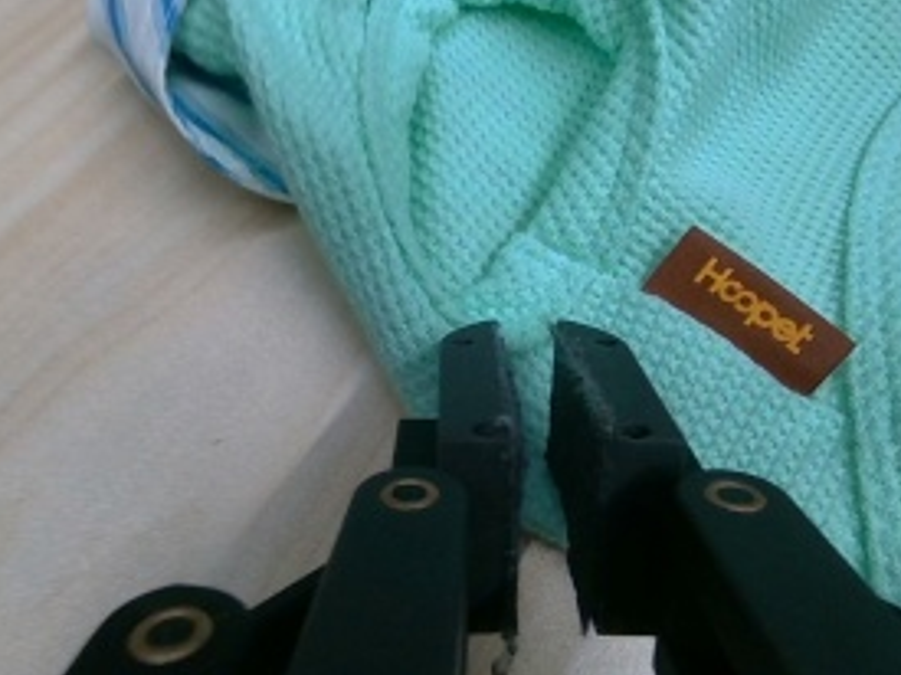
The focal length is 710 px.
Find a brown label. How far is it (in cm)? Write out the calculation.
Pixel: (702, 280)
Opposite edges: (668, 256), (834, 368)
Span in pixels = √((834 − 668)² + (368 − 256)²) = 200 px
Real span ≈ 3.1 cm
Depth = focal length × real span ÷ span in pixels = 710 × 3.1 ÷ 200 = 11.0 cm
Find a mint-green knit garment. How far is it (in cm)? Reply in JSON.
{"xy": [866, 106], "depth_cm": 14.2}
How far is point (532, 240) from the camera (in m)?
0.10
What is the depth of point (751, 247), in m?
0.12
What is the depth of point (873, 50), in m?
0.15
